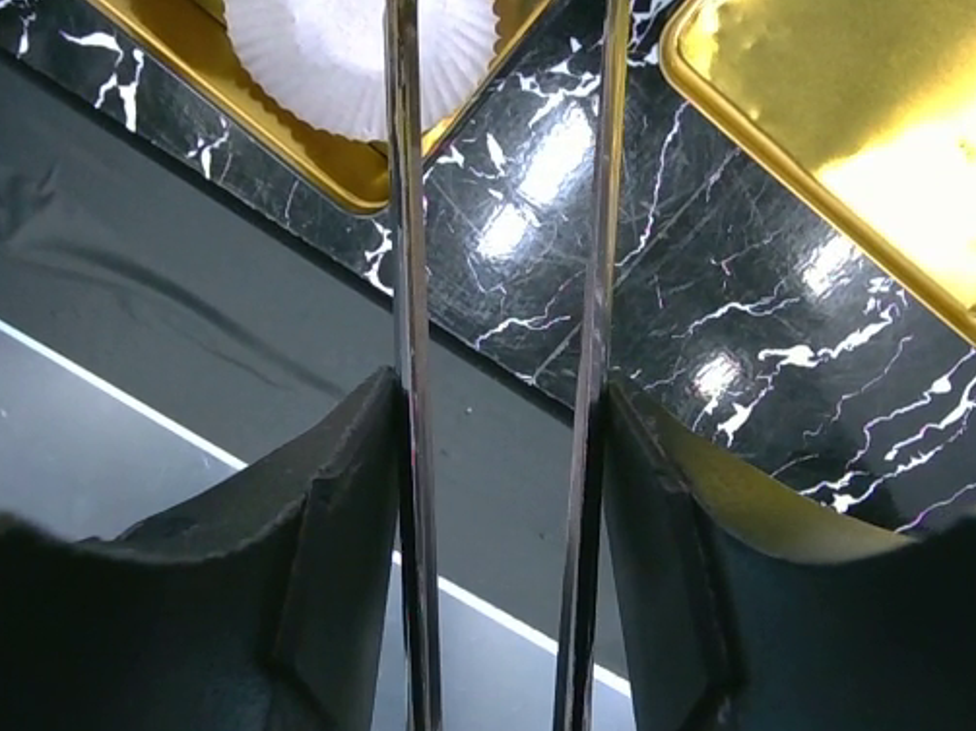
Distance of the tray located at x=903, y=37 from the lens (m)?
0.240
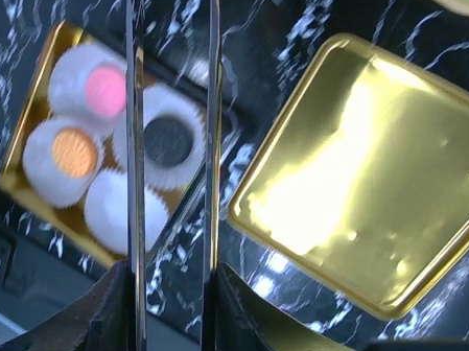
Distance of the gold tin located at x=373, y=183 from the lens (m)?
0.328
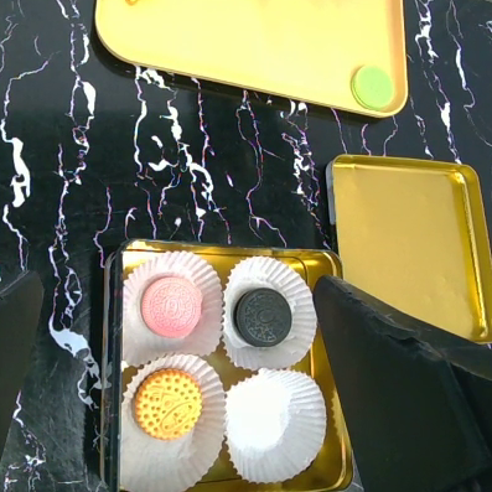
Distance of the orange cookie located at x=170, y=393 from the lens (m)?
0.339
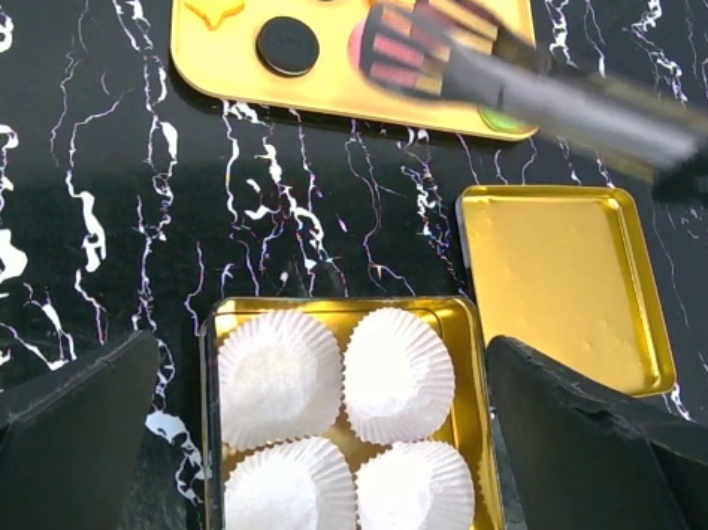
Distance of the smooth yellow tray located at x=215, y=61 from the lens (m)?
0.415
